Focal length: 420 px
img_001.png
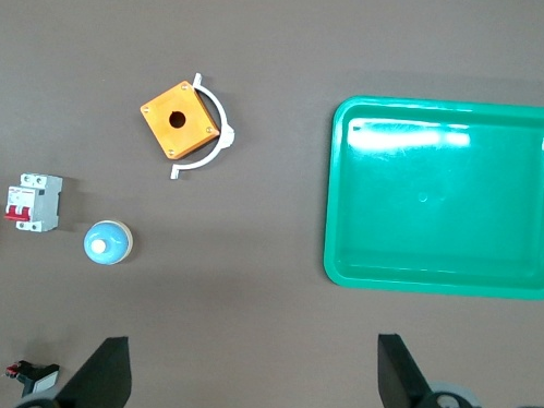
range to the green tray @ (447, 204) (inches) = 23.4
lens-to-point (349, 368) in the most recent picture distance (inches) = 24.4
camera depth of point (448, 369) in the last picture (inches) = 24.2
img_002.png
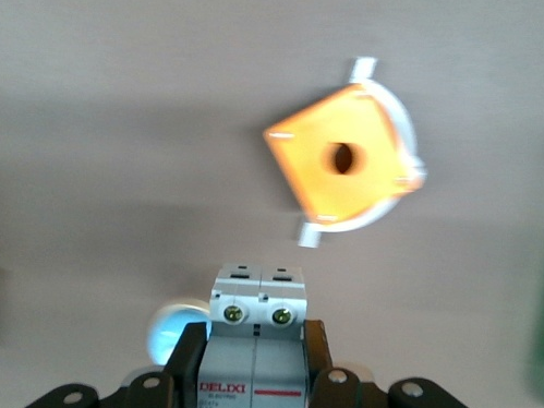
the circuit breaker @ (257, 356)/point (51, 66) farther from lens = point (51, 66)
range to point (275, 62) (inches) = 12.6
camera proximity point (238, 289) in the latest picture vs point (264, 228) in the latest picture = point (238, 289) in the latest picture
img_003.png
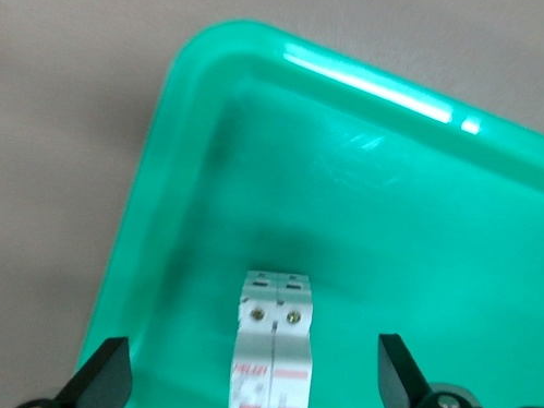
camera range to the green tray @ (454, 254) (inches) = 9.4
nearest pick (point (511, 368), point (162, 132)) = point (162, 132)
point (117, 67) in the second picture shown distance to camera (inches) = 12.8
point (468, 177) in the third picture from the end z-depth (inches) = 23.2
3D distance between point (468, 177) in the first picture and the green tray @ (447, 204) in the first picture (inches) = 1.9
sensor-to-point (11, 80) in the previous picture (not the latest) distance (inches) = 13.1
